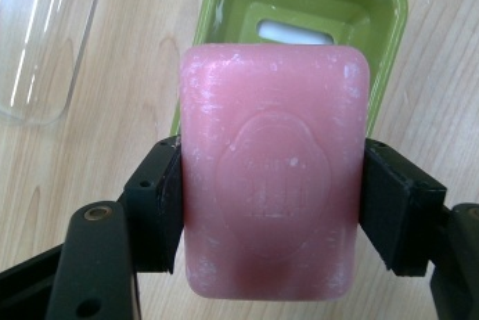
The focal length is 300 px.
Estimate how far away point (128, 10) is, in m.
0.182
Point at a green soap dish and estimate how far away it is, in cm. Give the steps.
Location: (355, 17)
Edge pixels: (202, 4), (391, 63)
Span in pixels = sqrt((391 - 202)^2 + (63 - 4)^2) = 198 px
Actual span: about 9.1 cm
Distance = focal length * actual span / span in pixels = 300 * 9.1 / 198 = 13.8 cm
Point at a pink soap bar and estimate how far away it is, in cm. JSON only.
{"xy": [273, 97], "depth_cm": 7.3}
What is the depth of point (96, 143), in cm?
19.1
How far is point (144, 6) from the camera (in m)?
0.180
